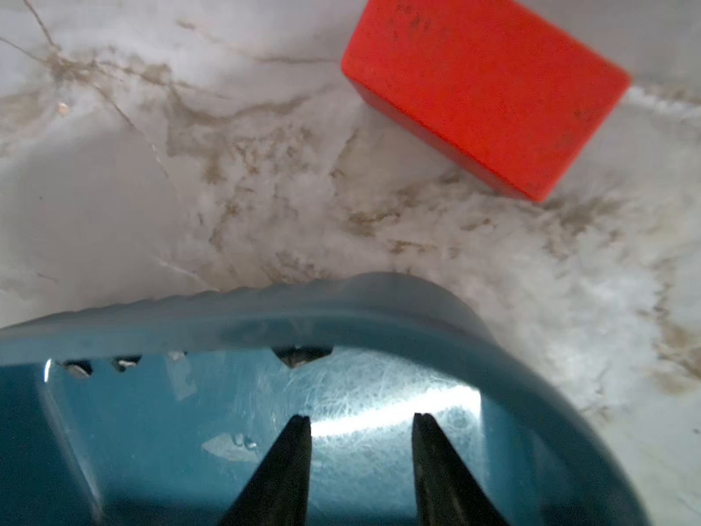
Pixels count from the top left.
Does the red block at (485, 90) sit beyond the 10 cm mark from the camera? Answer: no
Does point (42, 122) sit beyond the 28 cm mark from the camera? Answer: no
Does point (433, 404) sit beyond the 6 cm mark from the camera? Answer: yes
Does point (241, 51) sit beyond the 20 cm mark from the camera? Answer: no
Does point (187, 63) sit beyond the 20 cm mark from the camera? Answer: no
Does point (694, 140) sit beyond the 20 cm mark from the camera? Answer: no
